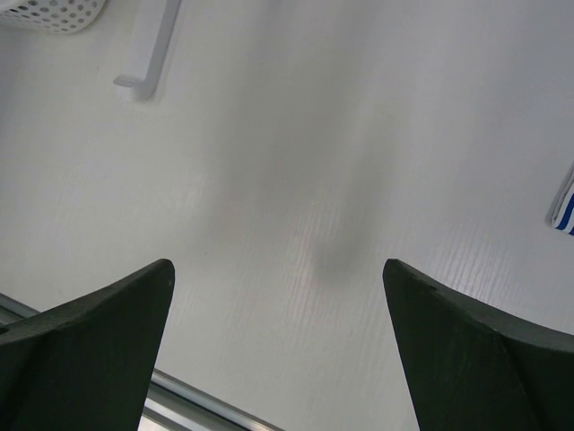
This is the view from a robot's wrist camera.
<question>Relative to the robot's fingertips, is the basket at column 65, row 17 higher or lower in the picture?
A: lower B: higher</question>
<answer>B</answer>
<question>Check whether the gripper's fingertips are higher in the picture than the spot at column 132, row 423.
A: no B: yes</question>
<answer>B</answer>
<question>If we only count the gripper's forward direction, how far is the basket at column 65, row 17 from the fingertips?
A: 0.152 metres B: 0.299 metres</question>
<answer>B</answer>
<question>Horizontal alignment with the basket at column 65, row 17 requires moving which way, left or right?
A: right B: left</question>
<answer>B</answer>
